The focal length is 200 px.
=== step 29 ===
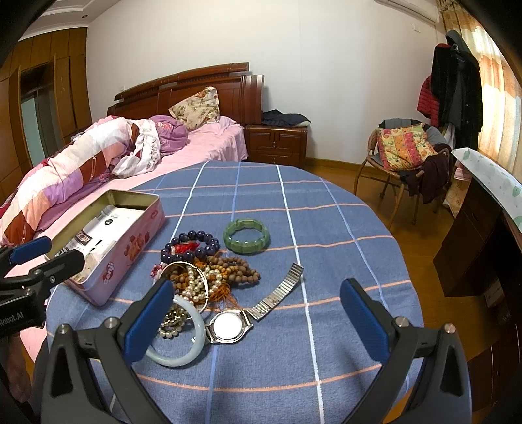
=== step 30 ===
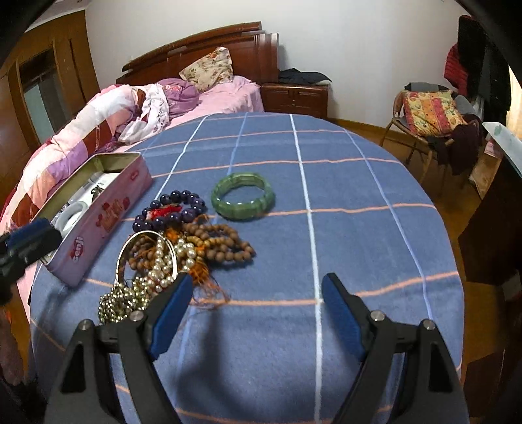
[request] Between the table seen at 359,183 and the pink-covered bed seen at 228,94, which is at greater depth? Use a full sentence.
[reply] Of the table seen at 359,183 and the pink-covered bed seen at 228,94, the one farther from the camera is the pink-covered bed.
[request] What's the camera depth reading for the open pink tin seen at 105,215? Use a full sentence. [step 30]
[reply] Along the camera's viewing axis, the open pink tin seen at 105,215 is 192 mm out.
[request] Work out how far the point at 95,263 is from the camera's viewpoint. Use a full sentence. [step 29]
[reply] Along the camera's viewing axis, the point at 95,263 is 236 mm out.
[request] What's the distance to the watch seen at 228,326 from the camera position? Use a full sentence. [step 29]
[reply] From where the picture was taken, the watch seen at 228,326 is about 179 mm away.
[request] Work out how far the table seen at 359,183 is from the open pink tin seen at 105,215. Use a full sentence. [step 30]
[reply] The direct distance between the table seen at 359,183 and the open pink tin seen at 105,215 works out to 306 mm.
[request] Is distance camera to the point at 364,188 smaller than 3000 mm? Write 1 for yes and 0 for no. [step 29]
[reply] 1
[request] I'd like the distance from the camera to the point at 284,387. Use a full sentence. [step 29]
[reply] Measured from the camera, the point at 284,387 is 128 mm away.
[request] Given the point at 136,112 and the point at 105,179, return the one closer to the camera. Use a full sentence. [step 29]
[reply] Of the point at 136,112 and the point at 105,179, the lower depth value goes to the point at 105,179.
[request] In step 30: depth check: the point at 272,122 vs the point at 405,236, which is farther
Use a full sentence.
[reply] Ranking the point at 272,122 and the point at 405,236 by depth, the farther comes out as the point at 272,122.
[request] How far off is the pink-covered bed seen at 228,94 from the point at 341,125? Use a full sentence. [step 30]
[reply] The distance of the point at 341,125 from the pink-covered bed seen at 228,94 is about 1164 mm.
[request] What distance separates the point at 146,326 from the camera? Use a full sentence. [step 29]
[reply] The range from the camera to the point at 146,326 is 71 mm.
